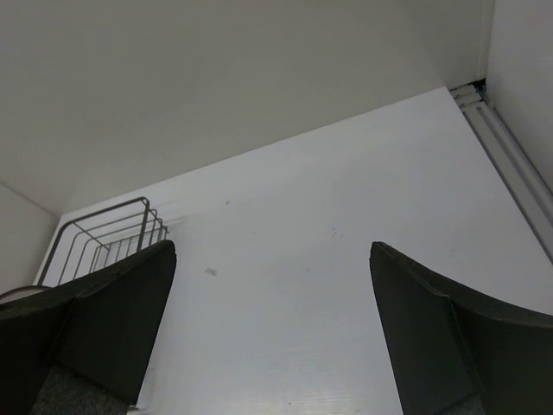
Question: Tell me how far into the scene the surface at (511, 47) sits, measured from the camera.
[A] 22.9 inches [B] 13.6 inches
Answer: A

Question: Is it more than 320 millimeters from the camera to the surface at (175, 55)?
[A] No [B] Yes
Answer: B

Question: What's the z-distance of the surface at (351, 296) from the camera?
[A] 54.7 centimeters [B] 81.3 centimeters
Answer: A

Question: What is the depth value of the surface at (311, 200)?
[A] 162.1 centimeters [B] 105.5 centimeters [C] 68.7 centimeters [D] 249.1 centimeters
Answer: C

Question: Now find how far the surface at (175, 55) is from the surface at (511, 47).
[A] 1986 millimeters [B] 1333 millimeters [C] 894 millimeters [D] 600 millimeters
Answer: D

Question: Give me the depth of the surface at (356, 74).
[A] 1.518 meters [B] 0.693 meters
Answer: B

